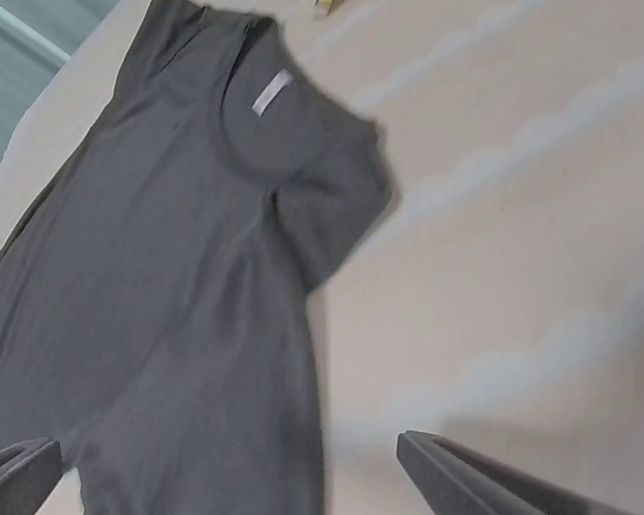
pixel [463, 371] depth:
12.5 cm.
pixel [18, 84] camera depth:
125.3 cm.
front-most of pixel [20, 409], pixel [79, 52]:
Pixel [20, 409].
